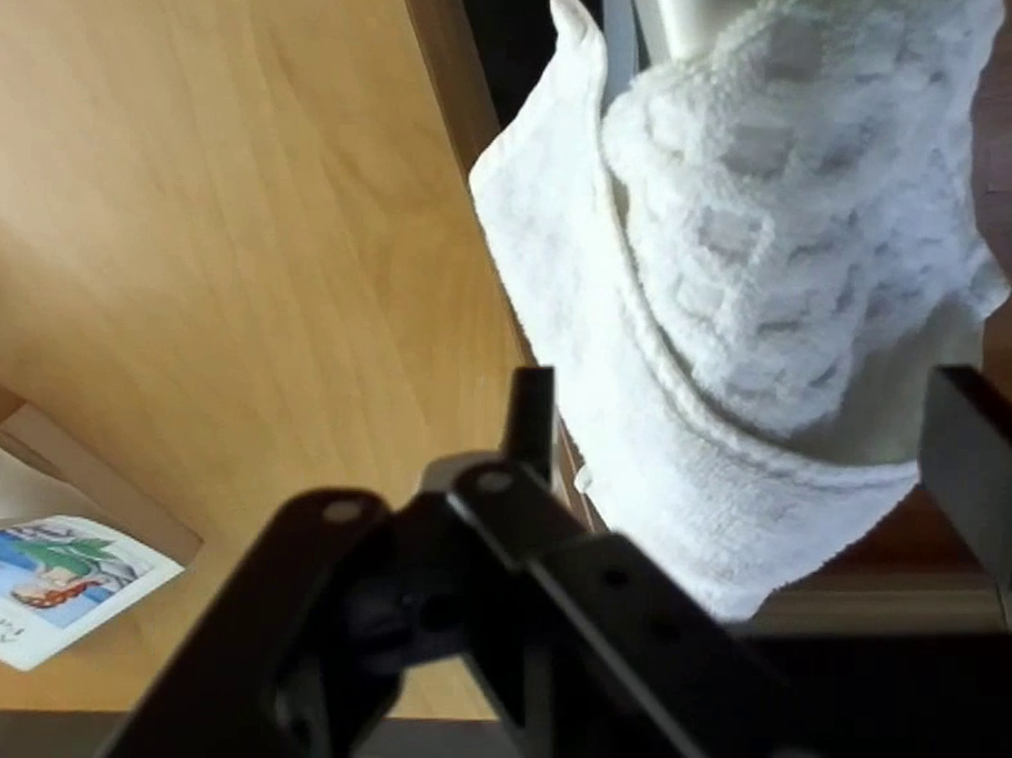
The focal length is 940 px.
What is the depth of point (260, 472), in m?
0.526
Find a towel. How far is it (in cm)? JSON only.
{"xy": [752, 277], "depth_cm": 19.3}
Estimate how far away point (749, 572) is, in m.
0.231
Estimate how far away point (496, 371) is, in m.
0.455
